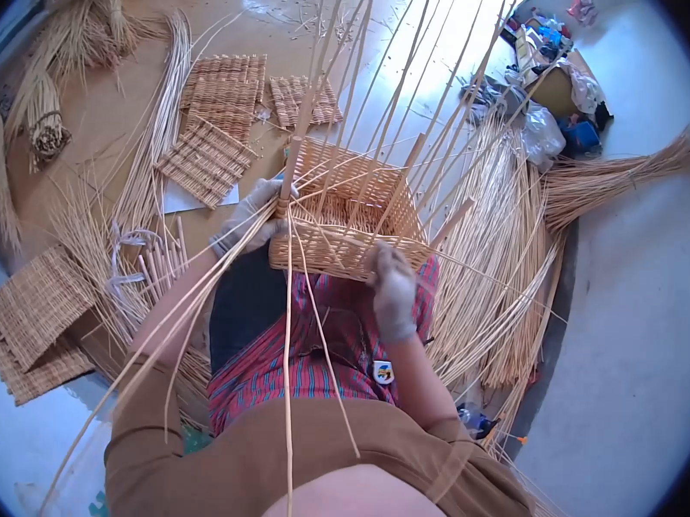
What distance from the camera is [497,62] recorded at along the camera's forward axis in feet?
4.962

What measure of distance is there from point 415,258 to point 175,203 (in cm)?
77.5

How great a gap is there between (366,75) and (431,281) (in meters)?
1.132

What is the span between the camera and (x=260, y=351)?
451mm

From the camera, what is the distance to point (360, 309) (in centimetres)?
60.4

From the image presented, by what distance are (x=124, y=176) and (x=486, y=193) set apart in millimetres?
1604

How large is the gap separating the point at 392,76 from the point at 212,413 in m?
1.604

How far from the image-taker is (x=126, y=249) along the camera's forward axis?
2.245 feet

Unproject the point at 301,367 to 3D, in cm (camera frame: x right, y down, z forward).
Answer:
(-7.8, 20.1, 45.7)

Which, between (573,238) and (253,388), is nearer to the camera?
(253,388)

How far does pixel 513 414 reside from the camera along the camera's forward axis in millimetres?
1034

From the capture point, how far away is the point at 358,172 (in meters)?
0.681

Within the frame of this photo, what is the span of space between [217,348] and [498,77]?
239.0cm

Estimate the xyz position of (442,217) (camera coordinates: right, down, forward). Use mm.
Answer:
(429, -178, 1108)

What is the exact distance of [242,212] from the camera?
14.68 inches

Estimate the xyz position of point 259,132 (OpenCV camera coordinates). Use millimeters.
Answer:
(-315, -473, 879)

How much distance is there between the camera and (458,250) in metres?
1.063

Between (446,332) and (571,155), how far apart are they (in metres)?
2.038

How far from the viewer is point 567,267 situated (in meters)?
1.293
